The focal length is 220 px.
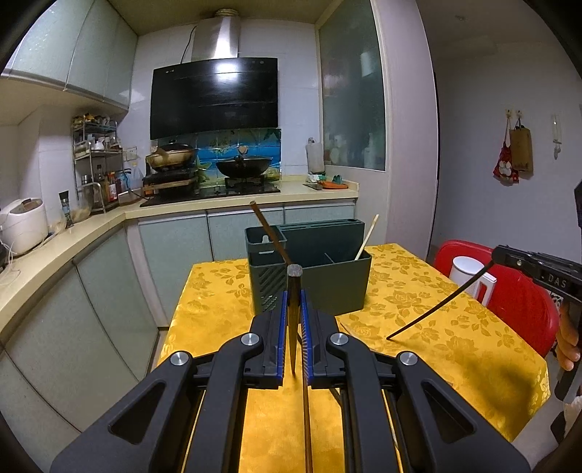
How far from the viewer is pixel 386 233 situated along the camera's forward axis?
927mm

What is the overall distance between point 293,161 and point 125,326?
1453 millimetres

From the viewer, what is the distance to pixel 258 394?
0.806 ft

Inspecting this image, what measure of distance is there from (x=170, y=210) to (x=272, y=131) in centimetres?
90.6

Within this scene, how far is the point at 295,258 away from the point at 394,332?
0.217 m

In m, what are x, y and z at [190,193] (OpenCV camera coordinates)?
(-0.547, -0.264, 1.123)

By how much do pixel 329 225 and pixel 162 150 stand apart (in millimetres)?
1004

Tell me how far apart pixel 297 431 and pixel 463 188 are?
228.5cm

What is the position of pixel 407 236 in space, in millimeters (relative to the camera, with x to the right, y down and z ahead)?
(557, -24, 965)

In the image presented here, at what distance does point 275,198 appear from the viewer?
40.74 inches

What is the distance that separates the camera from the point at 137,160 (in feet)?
4.063

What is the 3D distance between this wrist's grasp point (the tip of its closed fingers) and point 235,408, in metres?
0.088

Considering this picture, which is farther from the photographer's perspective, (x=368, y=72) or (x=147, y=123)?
(x=147, y=123)

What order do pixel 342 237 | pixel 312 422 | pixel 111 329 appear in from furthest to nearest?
pixel 111 329 > pixel 342 237 > pixel 312 422

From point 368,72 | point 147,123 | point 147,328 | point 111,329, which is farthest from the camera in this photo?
point 147,123

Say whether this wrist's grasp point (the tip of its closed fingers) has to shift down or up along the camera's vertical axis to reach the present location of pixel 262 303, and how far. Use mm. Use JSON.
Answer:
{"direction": "down", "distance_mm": 65}

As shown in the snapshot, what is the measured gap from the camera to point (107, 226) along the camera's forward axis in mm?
708

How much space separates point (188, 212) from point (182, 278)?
35.0cm

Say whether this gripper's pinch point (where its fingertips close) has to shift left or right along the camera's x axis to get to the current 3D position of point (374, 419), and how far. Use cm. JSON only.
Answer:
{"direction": "right", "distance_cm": 2.1}

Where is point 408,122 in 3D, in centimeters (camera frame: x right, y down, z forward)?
(50.6, -51.2, 76.7)

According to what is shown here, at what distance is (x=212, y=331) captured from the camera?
361 millimetres

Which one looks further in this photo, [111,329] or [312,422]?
[111,329]

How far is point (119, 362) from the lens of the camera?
619mm

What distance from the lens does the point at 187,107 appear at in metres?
1.118

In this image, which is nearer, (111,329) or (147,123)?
(111,329)

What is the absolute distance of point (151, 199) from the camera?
108.2cm

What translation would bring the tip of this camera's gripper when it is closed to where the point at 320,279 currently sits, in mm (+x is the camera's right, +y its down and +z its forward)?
(49, 27, 229)
